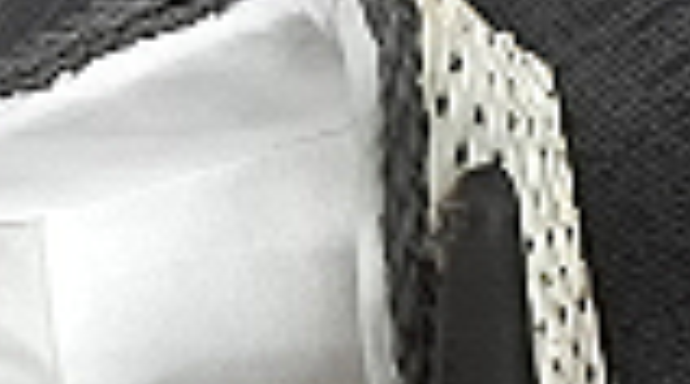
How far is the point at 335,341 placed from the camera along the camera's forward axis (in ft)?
1.046

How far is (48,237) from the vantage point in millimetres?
427

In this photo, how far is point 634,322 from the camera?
250 millimetres

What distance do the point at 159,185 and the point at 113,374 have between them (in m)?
0.145

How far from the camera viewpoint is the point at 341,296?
316 mm

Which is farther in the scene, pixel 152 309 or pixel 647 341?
pixel 152 309

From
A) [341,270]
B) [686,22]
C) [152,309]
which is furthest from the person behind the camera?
[152,309]

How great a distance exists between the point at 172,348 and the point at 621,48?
316 millimetres

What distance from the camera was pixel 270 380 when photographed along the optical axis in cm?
33.9

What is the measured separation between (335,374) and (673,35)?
9.31 inches

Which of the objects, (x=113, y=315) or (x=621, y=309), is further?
(x=113, y=315)

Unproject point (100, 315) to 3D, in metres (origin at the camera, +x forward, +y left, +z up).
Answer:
(0.406, 0.176, -0.089)

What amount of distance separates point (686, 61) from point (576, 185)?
0.223 ft

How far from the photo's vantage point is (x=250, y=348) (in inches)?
13.59

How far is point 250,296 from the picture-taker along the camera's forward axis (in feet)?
1.127

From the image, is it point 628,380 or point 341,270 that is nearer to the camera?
point 628,380

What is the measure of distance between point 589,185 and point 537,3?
0.298 feet

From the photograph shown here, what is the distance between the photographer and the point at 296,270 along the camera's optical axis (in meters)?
0.327

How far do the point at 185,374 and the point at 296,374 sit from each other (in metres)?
0.088

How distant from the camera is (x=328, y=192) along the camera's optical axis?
12.43 inches

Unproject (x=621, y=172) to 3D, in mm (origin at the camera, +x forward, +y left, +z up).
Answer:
(254, -124, 9)

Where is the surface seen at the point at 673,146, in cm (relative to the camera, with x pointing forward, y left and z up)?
(24.4, -14.1, 1.9)

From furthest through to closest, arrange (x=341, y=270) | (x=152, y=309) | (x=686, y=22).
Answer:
(x=152, y=309) > (x=341, y=270) > (x=686, y=22)
